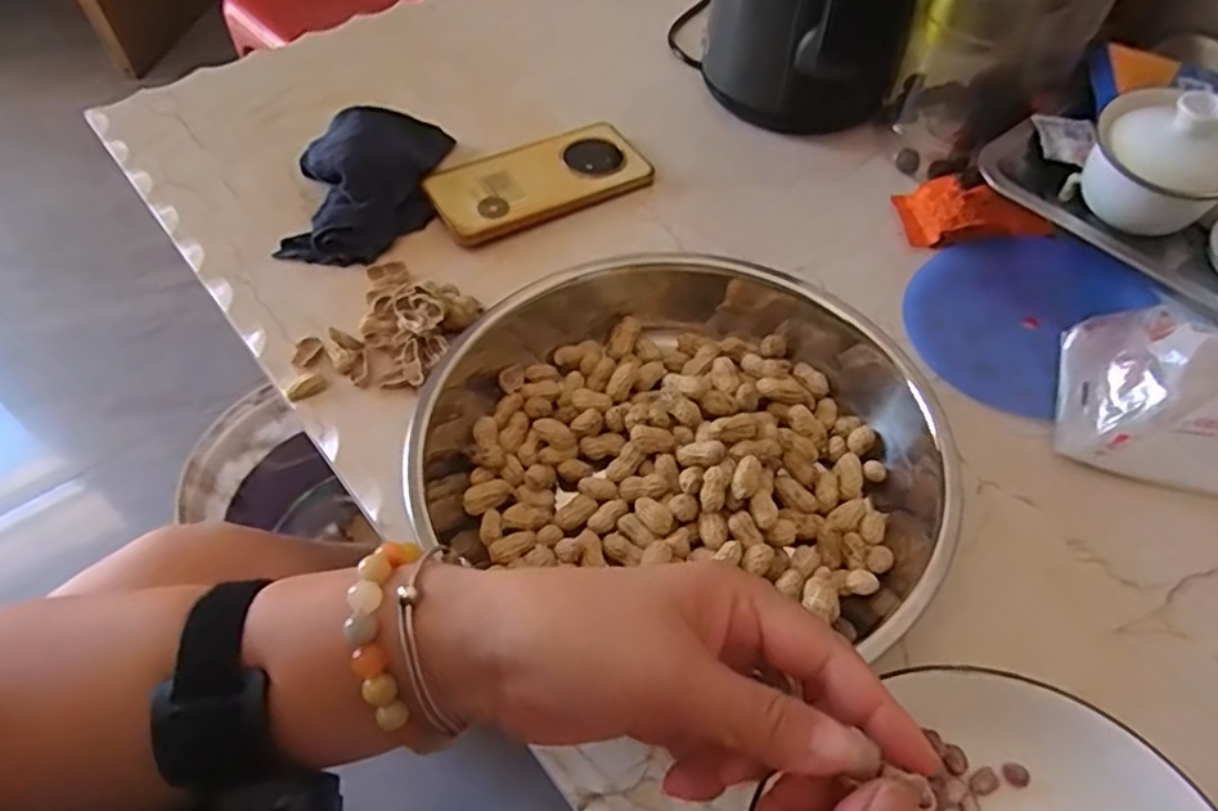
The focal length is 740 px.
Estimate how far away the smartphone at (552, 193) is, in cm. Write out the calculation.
Edges: (437, 216), (636, 149)
True size across the line of sight ≈ 16.0 cm
Apparent size = √((636 - 437)² + (216 - 149)²) = 210 px
Distance from the camera = focal length · true size / apparent size = 740 · 16.0 / 210 = 56.4 cm
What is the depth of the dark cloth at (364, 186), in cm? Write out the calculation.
Edges: (388, 108), (343, 267)
True size across the line of sight ≈ 12.2 cm
Apparent size = √((388 - 343)² + (267 - 108)²) = 165 px
Distance from the camera = focal length · true size / apparent size = 740 · 12.2 / 165 = 54.7 cm
